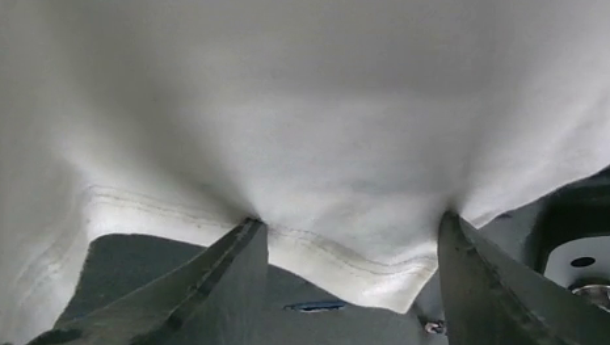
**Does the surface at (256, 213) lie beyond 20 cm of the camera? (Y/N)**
N

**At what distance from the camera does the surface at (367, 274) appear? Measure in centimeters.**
15.3 cm

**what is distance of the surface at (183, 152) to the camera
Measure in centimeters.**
12.2 cm

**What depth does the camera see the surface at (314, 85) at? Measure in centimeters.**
10.4 cm

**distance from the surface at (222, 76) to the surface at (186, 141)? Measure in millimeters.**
21 mm

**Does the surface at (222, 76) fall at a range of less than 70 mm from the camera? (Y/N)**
N

